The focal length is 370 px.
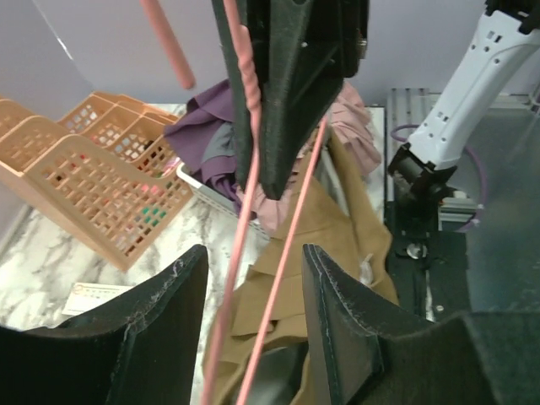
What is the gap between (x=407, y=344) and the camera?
1.70 inches

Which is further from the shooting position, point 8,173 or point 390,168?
point 390,168

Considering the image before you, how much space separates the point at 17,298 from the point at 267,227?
0.479 metres

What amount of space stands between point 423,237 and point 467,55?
0.292 meters

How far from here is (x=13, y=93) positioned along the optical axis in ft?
2.433

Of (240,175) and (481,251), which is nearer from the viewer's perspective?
(240,175)

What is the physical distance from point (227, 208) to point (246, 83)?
19.63 inches

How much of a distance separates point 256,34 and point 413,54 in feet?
2.298

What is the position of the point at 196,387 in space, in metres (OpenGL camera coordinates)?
(-0.107, -0.268, -0.524)

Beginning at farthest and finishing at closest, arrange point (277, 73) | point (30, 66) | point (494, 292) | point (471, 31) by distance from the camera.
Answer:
point (30, 66), point (471, 31), point (494, 292), point (277, 73)

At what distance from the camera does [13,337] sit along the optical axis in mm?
40

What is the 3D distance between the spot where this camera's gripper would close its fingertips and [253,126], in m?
0.052

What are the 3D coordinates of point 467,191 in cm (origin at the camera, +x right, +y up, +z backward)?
(35.7, 1.9, -65.0)

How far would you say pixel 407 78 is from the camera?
784 millimetres

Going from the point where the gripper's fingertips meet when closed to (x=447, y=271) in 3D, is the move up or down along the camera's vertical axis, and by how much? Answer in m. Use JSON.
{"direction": "down", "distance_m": 0.088}

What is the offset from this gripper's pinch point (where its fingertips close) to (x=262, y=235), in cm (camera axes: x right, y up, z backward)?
(-0.7, -3.8, -49.4)

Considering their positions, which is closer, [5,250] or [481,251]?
[481,251]

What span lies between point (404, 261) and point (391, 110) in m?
0.354

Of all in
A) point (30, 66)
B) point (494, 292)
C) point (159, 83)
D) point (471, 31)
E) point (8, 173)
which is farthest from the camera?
point (159, 83)

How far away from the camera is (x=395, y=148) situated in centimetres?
71.8

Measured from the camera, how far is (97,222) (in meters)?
0.559

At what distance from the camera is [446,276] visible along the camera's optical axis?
0.567 m

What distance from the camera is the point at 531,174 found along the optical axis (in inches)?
25.64

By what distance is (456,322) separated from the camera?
0.122 ft

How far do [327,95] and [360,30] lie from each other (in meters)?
0.034

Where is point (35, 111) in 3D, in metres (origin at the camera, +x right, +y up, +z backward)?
(-0.510, 0.198, -0.797)

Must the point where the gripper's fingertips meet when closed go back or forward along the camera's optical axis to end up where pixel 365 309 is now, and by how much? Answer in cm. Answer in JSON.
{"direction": "back", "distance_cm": 6.8}
